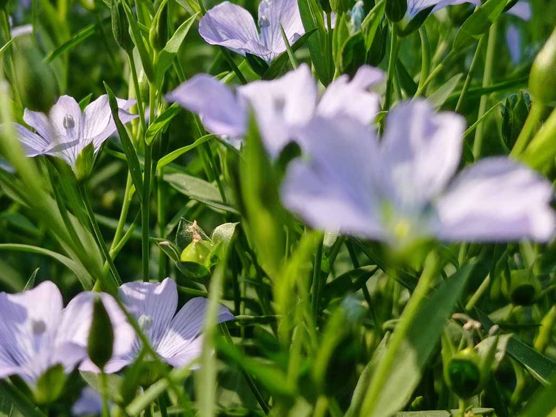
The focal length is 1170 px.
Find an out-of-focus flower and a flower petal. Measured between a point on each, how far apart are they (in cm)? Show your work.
Out-of-focus flower: at (279, 104), depth ≈ 14.0 cm
Flower petal: at (336, 178), depth ≈ 12.2 cm
Offset in the image plane ≈ 1.0 cm
Depth offset = 14.0 − 12.2 = 1.8 cm
Total distance = √(offset in the image plane² + depth offset²) = √(1.0² + 1.8²) = 2.1 cm
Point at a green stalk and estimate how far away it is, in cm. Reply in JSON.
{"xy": [393, 349], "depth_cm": 12.4}
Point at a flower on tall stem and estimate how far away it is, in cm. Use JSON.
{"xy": [13, 335], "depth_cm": 15.1}
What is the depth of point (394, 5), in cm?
17.3
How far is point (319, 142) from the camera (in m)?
0.121
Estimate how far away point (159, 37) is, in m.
0.185
